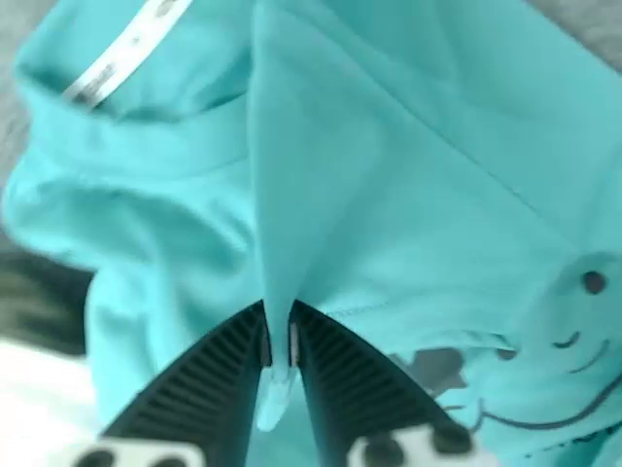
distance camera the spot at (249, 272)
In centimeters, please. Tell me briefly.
The distance from the camera to the spot at (249, 272) is 15.9 cm.
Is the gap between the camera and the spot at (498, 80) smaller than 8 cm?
Nope
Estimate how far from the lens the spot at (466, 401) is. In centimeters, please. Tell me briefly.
The camera is separated from the spot at (466, 401) by 17.8 cm.
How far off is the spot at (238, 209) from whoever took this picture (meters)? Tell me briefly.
Seen from the camera, the spot at (238, 209) lies at a depth of 0.165 m.
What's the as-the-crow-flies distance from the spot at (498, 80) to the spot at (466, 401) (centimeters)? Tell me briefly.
The estimated distance from the spot at (466, 401) to the spot at (498, 80) is 12.2 cm.
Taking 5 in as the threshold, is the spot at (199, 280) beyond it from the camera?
Yep
